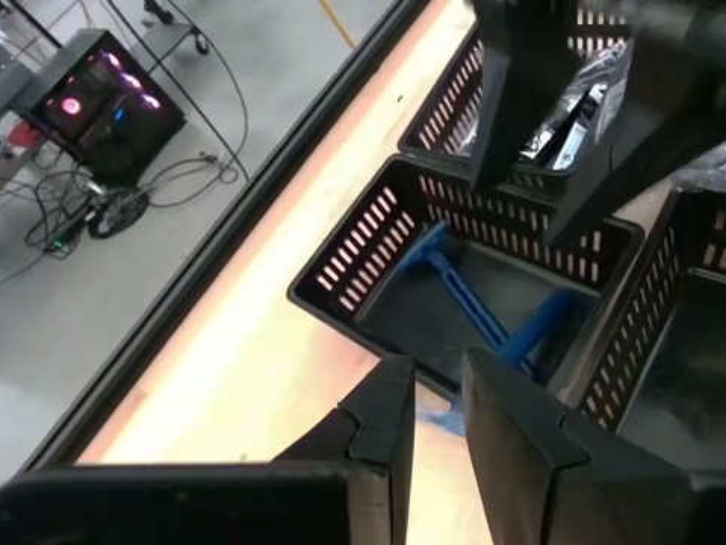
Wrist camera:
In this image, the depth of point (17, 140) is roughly 232.2 cm.
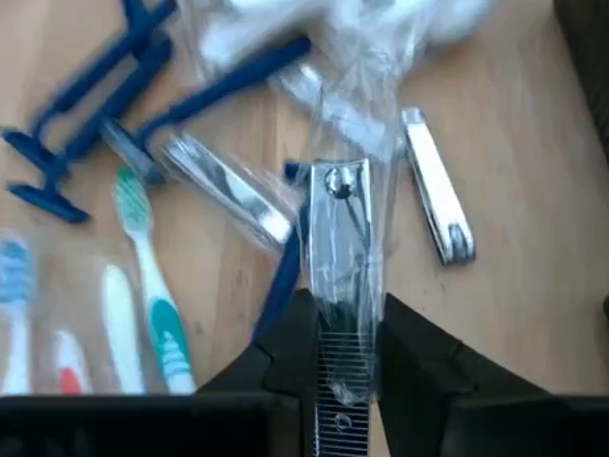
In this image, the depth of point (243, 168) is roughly 20.3 cm.
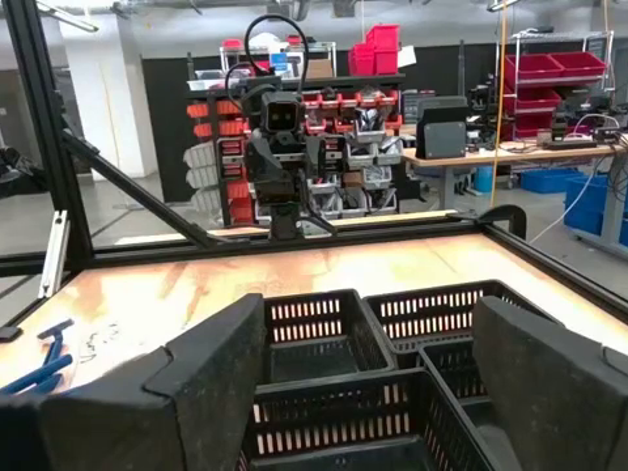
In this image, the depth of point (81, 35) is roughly 471.8 cm.
